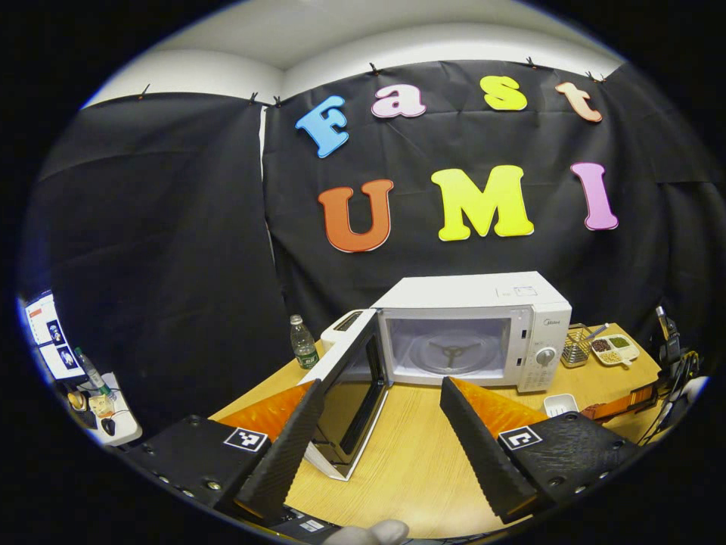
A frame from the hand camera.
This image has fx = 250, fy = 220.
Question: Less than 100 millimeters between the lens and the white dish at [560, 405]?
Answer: no

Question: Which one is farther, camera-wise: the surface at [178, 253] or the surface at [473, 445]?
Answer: the surface at [178, 253]

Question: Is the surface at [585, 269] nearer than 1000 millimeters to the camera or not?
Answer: yes

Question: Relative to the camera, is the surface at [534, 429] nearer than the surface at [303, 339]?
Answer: yes

